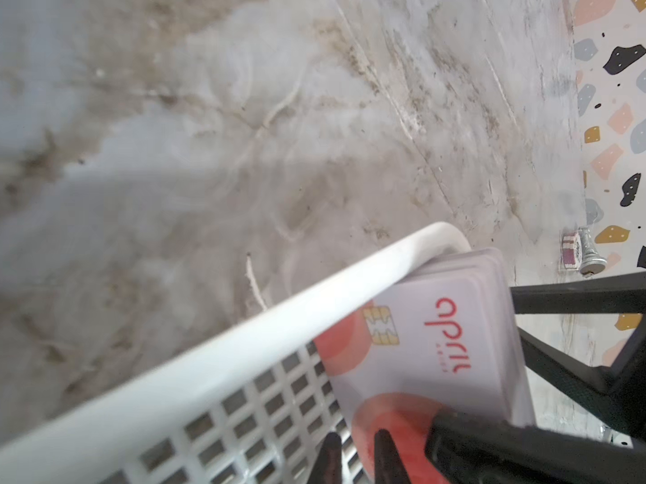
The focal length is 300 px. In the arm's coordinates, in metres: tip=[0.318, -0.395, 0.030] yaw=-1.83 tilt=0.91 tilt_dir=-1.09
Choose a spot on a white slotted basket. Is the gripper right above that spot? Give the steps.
White slotted basket: pixel (184, 454)
Where the gripper would land: (322, 438)
Offset right in the image ~ -0.045 m
Offset up in the image ~ 0.009 m (measured in the arm's xy plane; from this camera angle, the point appears below the landing spot)
Image right, in the arm's axes = (cos(yaw), sin(yaw)) = (cos(-1.83), sin(-1.83)) = (-0.256, -0.967)
Image up, in the arm's axes = (-sin(yaw), cos(yaw)) = (0.967, -0.256)
Move = offset right * image right + offset up * image up = -0.045 * (-0.256, -0.967) + 0.009 * (0.967, -0.256) = (0.020, 0.041) m
Target = tip + move = (0.318, -0.395) + (0.020, 0.041) = (0.338, -0.354) m
Length of the move = sqrt(0.020**2 + 0.041**2) = 0.046 m
Lined up (within 0.02 m)? 0.046 >= 0.02, so no
